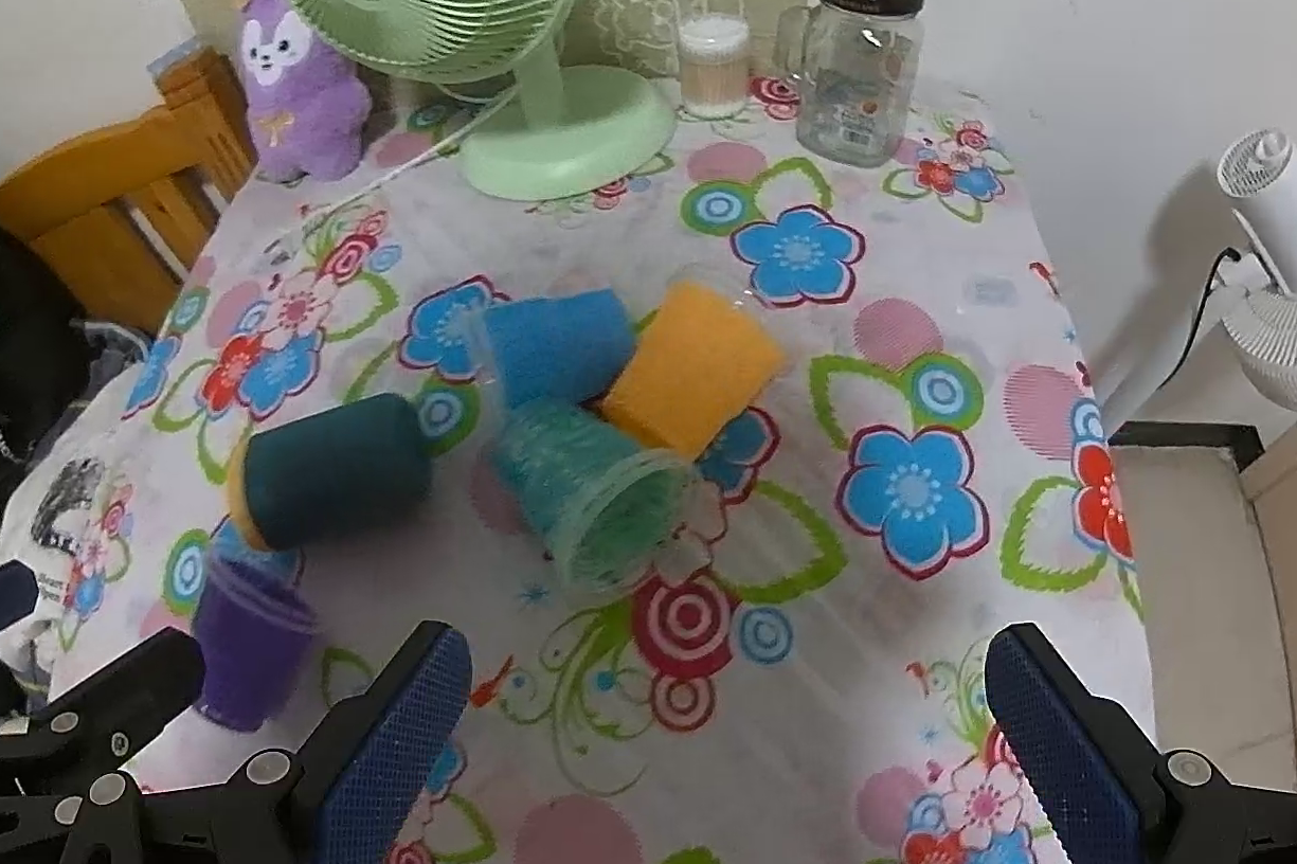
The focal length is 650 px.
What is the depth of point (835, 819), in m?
0.251
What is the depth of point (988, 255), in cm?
40.5
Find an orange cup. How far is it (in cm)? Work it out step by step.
Position in the image: (696, 380)
Opposite edges: (638, 339), (742, 410)
Size in pixels = √((742 - 638)² + (410 - 339)²) = 126 px
Physical size ≈ 6.0 cm
Distance from the camera = focal length × physical size / size in pixels = 650 × 6.0 / 126 = 31.0 cm
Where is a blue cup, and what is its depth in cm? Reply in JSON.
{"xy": [553, 348], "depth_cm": 30.4}
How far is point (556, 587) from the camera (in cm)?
30.4
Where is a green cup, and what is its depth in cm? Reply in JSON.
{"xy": [595, 497], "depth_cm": 25.0}
